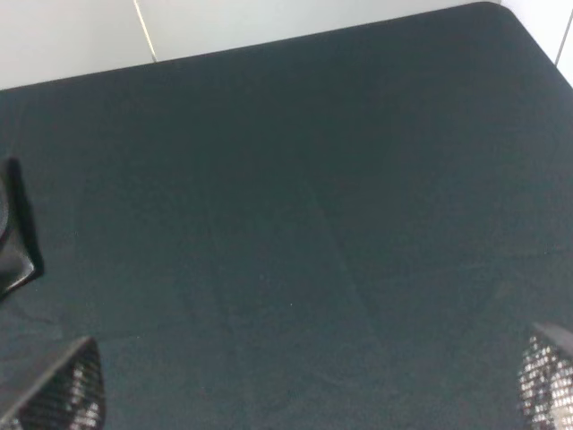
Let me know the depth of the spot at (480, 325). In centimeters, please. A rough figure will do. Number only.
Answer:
39
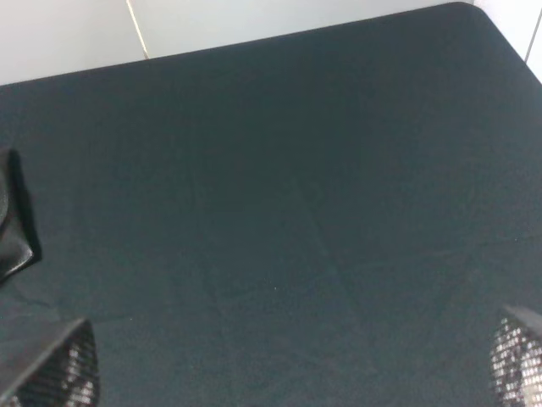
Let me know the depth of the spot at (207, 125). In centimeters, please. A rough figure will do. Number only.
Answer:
55
